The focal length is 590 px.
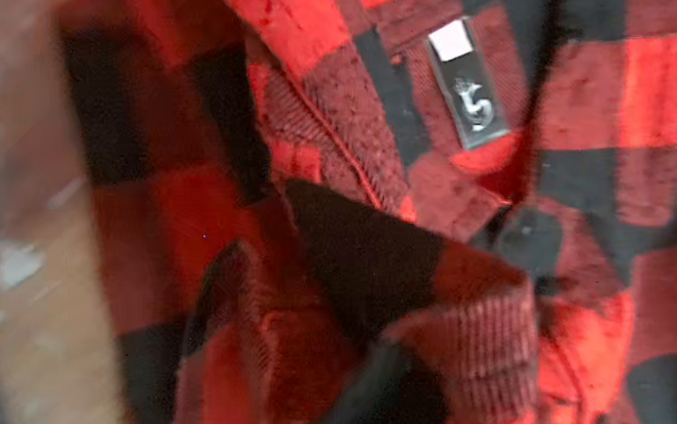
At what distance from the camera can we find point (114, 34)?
186 millimetres

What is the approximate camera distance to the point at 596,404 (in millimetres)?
193

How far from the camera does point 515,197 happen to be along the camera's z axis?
20.1 cm

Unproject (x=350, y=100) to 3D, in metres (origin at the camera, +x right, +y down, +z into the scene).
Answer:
(0.005, -0.029, 0.164)

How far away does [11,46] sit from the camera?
18.9 centimetres

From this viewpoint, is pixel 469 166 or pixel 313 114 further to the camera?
pixel 469 166

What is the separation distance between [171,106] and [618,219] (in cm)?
15.1

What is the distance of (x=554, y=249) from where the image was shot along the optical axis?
19.9 centimetres

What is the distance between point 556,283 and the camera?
19.9cm

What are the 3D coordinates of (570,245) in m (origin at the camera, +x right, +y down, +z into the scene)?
(0.084, 0.012, 0.200)

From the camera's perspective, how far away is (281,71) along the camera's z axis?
0.160m

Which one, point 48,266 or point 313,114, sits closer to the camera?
point 313,114

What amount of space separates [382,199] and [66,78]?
0.305 ft

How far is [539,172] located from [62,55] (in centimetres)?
14.7

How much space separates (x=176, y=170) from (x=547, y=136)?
0.117 metres

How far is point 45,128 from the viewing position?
191 millimetres

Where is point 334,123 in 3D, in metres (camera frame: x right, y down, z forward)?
(0.001, -0.022, 0.162)

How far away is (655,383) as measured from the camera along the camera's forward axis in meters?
0.203

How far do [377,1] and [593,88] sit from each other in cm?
8.0
